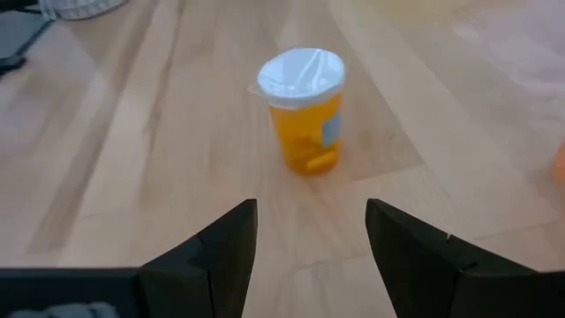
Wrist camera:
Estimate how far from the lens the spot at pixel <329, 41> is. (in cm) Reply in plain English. Seen from the camera, the spot at pixel <329, 41> lies at a depth of 29.0 cm.
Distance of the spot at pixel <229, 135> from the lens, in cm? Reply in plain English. Along the camera's viewing axis, the spot at pixel <229, 135> is 22.3 cm out.
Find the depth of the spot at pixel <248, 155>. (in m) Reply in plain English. Measured from the camera, the spot at pixel <248, 155> is 0.206 m away.
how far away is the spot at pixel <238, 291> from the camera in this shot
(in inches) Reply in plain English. In this image, the depth of the spot at pixel <238, 291> is roughly 3.2 in.
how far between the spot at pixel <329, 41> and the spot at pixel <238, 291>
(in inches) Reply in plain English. Taking depth into account, the spot at pixel <329, 41> and the spot at pixel <238, 291> are 10.6 in apart.
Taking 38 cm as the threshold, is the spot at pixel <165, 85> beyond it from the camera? Nope
